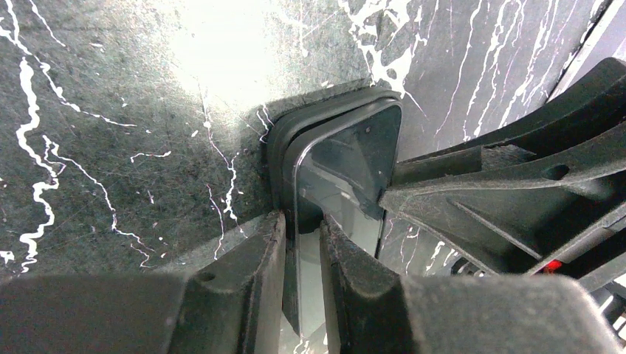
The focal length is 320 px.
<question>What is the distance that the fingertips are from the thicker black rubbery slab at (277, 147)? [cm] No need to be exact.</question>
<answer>4</answer>
